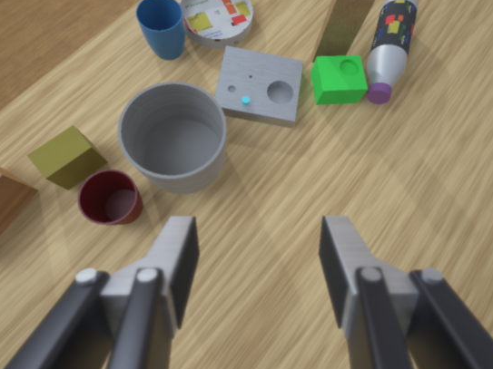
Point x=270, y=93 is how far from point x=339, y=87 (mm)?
Approx. 93 mm.
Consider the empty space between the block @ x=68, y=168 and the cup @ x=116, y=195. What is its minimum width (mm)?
Approx. 30 mm.
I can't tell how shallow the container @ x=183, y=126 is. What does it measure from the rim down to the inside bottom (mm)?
Approx. 75 mm.
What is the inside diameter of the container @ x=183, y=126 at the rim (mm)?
Approx. 104 mm.
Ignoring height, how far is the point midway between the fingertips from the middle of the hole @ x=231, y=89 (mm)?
Approx. 222 mm.
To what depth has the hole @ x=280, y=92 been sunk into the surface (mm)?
Approx. 15 mm.
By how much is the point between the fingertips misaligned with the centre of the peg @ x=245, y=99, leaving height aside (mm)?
Approx. 202 mm.
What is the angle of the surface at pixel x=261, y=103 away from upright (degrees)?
Approx. 90°.
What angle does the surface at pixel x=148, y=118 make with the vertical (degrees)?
Approx. 3°.
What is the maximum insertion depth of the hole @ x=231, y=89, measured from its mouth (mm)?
Approx. 4 mm.
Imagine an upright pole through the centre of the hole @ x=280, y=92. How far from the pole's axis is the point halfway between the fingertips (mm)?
Approx. 226 mm.
